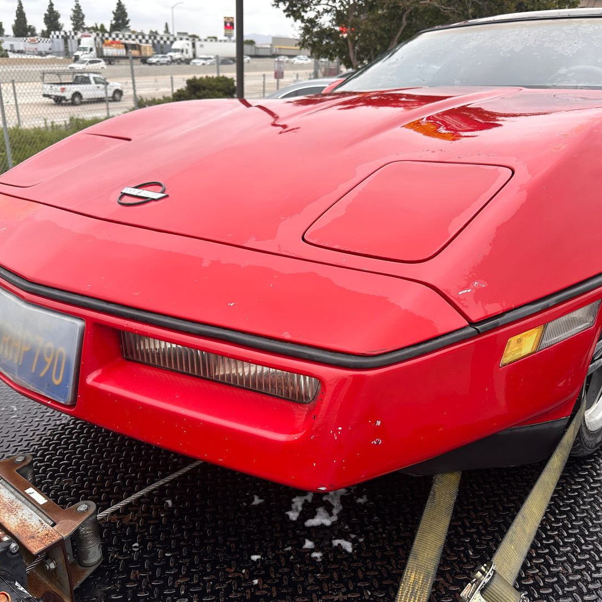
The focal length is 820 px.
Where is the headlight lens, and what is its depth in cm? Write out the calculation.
Location: (219, 367)
Endpoints: (123, 344), (317, 392)
Apparent span = sqrt((317 - 123)^2 + (392 - 344)^2) = 200 px
Physical span ≈ 38.1 cm
Depth = focal length * physical span / apparent span = 820 * 38.1 / 200 = 156.2 cm
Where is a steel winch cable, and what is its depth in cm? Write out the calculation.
Location: (146, 490)
Endpoints: (97, 517), (201, 461)
Apparent span = sqrt((201 - 97)^2 + (517 - 461)^2) = 118 px
Physical span ≈ 27.5 cm
Depth = focal length * physical span / apparent span = 820 * 27.5 / 118 = 191.1 cm
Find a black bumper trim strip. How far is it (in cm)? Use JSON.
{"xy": [279, 346], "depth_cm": 146.5}
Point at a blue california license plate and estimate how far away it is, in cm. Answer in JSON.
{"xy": [34, 345], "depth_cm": 168.4}
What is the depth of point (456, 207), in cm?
164.1
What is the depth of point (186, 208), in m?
1.82
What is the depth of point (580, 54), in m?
2.66
